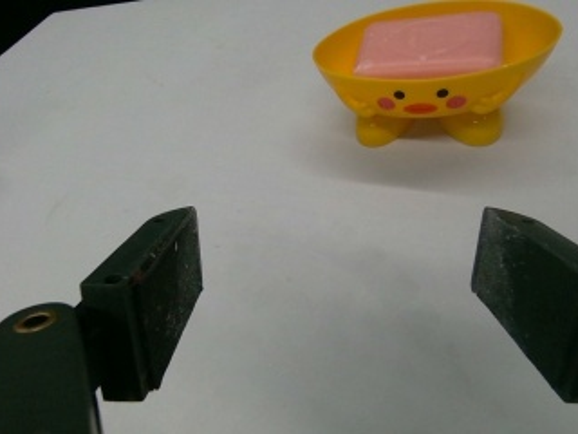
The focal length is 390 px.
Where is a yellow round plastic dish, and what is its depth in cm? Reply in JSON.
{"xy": [468, 114], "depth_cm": 22.1}
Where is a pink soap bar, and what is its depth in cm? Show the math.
Pixel: (439, 46)
Opposite edges: (360, 53), (500, 40)
Apparent size = sqrt((500 - 360)**2 + (53 - 40)**2) = 141 px
True size ~ 7.2 cm
Depth = focal length * true size / apparent size = 390 * 7.2 / 141 = 19.9 cm
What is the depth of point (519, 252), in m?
0.09
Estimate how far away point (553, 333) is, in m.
0.08
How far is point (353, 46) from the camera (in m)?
0.24
